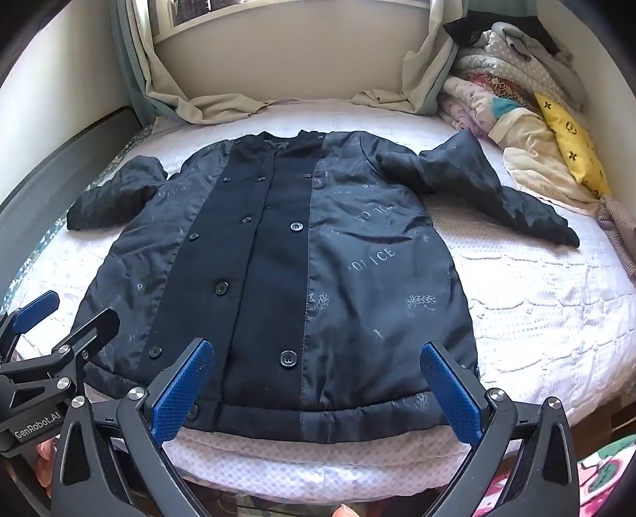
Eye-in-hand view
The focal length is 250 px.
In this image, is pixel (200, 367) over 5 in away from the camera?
No
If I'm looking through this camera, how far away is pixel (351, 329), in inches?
Close to 7.7 in.
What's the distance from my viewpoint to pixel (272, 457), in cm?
I'd estimate 15.2 cm.
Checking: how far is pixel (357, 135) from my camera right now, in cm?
About 45.8 cm.
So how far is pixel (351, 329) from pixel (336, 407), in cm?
Just about 6.5 cm.
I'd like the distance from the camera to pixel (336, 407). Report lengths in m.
I'd estimate 0.164 m.
